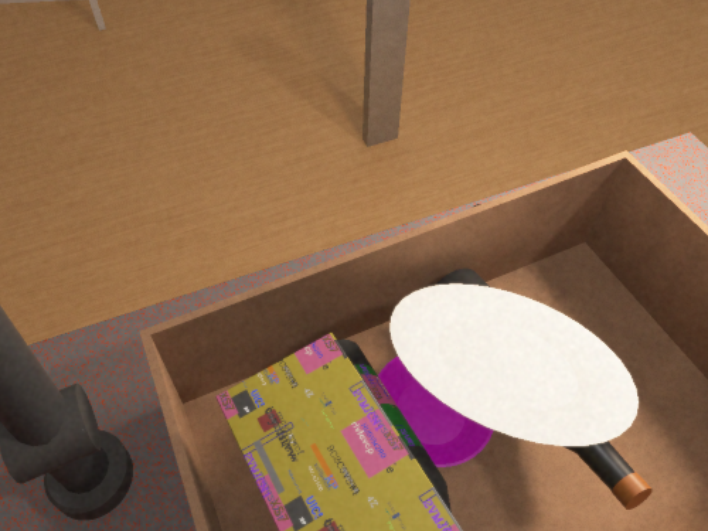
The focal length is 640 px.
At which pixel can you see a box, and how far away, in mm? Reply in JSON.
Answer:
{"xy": [346, 494], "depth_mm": 513}

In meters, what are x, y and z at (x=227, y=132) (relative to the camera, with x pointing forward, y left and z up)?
(2.363, 0.476, 0.501)

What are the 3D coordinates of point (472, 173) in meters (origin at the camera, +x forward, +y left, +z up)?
(2.252, -0.410, 0.322)

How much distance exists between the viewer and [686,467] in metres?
0.742

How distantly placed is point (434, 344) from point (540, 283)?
0.924ft

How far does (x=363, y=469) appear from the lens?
52.3 cm

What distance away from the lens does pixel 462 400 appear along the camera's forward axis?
23.00 inches

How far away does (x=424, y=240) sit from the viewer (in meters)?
0.725

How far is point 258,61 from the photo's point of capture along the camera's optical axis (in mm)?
2612

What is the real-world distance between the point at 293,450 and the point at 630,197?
1.719ft

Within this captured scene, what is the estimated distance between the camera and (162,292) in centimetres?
195.0

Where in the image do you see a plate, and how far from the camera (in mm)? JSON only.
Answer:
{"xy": [514, 364], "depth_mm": 661}

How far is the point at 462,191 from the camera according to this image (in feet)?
7.223

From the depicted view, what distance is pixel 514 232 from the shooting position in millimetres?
807

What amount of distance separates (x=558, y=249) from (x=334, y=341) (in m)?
0.438

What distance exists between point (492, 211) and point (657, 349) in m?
0.282
